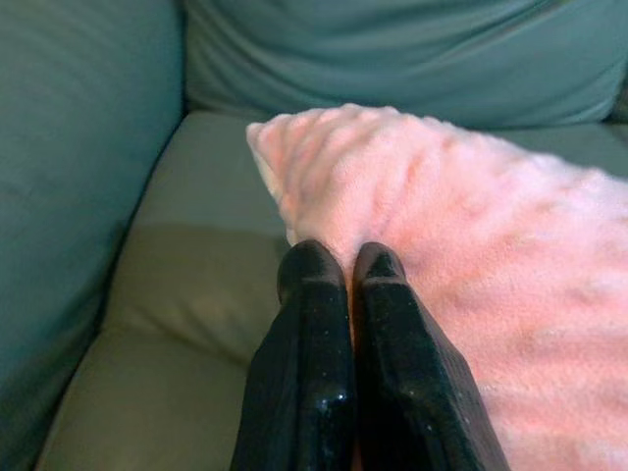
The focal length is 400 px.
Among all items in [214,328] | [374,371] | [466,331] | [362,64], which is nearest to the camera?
[374,371]

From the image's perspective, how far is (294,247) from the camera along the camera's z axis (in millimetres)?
96

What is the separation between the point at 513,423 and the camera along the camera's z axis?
78 mm

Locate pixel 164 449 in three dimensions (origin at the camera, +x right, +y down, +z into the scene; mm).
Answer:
(-99, 138, 253)

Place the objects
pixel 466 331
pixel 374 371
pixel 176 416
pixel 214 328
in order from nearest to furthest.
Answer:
1. pixel 374 371
2. pixel 466 331
3. pixel 176 416
4. pixel 214 328

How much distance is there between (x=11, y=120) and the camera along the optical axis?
0.261m

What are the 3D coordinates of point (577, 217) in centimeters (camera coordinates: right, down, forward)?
(8.0, -0.5, 12.3)

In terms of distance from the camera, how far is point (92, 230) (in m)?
0.304

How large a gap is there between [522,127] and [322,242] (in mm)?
461

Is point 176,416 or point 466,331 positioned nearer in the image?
point 466,331

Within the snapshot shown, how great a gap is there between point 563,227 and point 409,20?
13.12 inches

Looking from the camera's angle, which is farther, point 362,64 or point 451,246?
point 362,64

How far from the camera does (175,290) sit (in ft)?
1.088

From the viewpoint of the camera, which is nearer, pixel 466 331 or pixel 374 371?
pixel 374 371

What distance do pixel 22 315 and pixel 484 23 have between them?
1.511 ft

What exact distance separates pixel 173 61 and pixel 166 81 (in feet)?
0.093

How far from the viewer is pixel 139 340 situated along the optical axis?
30.5 cm

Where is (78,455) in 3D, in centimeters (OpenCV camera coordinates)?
(-14.7, 13.6, 24.2)

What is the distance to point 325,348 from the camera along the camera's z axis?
0.201 feet

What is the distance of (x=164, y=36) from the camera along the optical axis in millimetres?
415

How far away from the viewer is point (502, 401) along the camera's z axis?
0.081 metres

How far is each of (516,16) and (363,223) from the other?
40.7 centimetres
